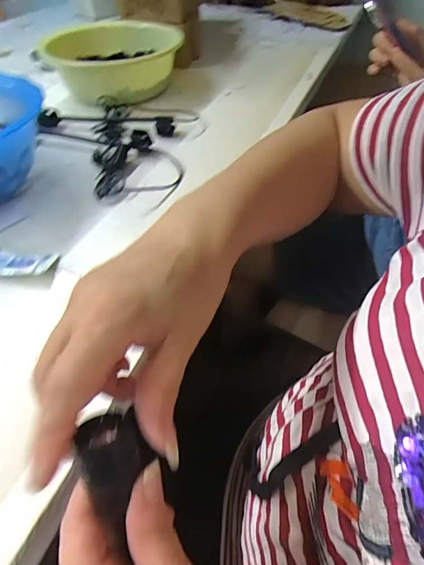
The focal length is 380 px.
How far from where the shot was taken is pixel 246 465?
0.360 meters

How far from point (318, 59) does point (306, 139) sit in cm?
57.5

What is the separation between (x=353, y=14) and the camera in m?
1.115

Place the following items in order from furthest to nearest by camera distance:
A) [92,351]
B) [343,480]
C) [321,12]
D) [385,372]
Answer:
1. [321,12]
2. [343,480]
3. [385,372]
4. [92,351]

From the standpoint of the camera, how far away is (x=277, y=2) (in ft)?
3.039

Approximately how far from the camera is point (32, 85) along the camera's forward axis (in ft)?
1.534

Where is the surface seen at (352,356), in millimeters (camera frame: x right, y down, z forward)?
(89, 47, 238)

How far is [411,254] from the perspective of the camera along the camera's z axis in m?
0.264

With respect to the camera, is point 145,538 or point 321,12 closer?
point 145,538

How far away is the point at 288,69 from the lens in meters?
0.973

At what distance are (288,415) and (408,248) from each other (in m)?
0.162

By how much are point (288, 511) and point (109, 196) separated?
366 millimetres

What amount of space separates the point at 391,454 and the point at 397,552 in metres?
0.042

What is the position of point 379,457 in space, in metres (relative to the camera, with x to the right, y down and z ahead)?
(0.088, 0.092, 0.198)

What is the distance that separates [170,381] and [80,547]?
0.079 meters

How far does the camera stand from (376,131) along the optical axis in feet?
0.903

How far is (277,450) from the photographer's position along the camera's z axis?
0.299 metres

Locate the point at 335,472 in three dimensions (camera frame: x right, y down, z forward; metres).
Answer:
(0.081, 0.124, 0.246)

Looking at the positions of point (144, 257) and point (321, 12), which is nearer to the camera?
point (144, 257)

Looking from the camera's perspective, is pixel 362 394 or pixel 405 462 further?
pixel 362 394

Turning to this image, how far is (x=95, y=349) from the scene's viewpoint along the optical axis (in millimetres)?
157

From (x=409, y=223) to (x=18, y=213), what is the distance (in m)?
0.400

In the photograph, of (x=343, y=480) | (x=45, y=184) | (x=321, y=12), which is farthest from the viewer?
(x=321, y=12)
